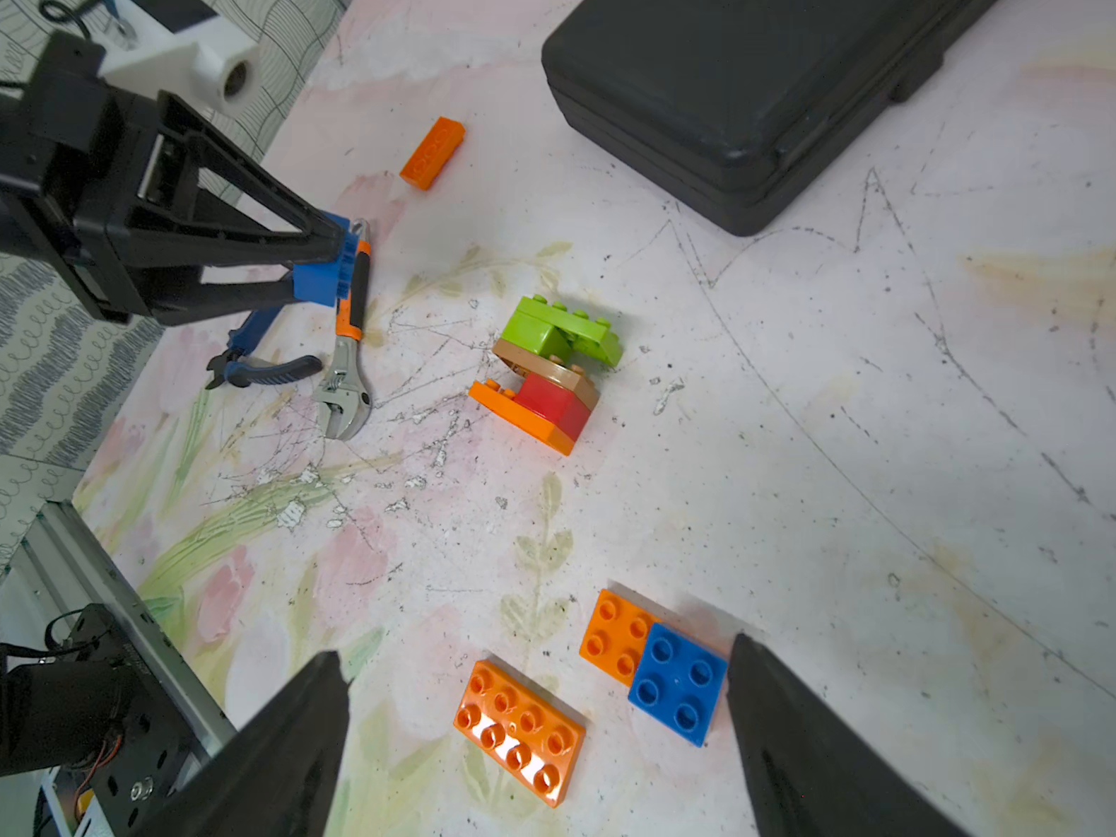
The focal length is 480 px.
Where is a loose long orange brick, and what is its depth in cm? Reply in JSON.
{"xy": [519, 732], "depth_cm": 23.2}
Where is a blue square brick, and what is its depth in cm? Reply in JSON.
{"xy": [676, 694], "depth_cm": 19.2}
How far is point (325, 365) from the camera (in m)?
0.41
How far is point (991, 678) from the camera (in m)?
0.18
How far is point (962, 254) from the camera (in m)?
0.23
